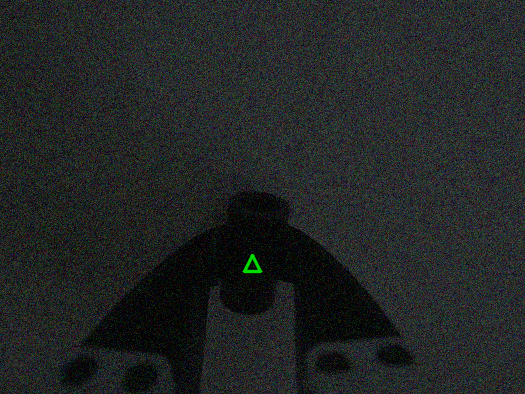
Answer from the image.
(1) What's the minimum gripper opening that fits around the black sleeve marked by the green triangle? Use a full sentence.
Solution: For the black sleeve marked by the green triangle, the width is 1.0 inches.
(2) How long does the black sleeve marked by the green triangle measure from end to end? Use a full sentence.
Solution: Measured along its longest side, the black sleeve marked by the green triangle is about 1.6 inches.
